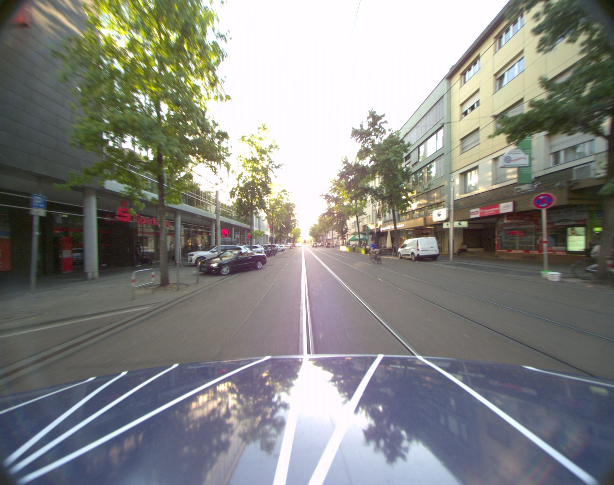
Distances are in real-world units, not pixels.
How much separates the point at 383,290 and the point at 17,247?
49.7 feet

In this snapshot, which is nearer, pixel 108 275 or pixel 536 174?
pixel 108 275

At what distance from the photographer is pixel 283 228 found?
1953 inches

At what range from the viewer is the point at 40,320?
5.12 metres

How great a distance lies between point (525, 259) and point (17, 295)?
79.6ft

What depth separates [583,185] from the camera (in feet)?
29.3

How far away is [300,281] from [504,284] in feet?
25.3

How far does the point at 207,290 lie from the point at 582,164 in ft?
61.1

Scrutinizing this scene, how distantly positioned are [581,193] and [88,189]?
21090 millimetres

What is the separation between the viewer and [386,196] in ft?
80.8

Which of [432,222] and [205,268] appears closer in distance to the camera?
[205,268]

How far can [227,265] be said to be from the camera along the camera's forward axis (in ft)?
39.0

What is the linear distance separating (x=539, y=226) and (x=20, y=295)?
24093mm

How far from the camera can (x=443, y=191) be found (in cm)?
2144

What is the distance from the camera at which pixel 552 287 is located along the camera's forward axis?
7.44 metres

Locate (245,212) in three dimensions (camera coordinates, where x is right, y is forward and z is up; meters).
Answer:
(-6.27, 22.12, 3.04)

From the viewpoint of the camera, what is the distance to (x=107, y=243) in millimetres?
15431

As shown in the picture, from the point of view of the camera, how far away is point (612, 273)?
6.46 metres

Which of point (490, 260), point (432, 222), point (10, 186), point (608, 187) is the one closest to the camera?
point (608, 187)

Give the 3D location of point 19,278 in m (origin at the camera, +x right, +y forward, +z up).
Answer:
(-12.31, 9.31, -1.55)

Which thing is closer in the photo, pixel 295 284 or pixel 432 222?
pixel 295 284

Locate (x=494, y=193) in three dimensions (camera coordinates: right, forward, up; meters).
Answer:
(13.67, 16.00, 3.54)

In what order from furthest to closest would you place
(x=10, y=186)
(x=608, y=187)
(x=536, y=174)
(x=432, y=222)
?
(x=432, y=222) > (x=536, y=174) > (x=10, y=186) > (x=608, y=187)
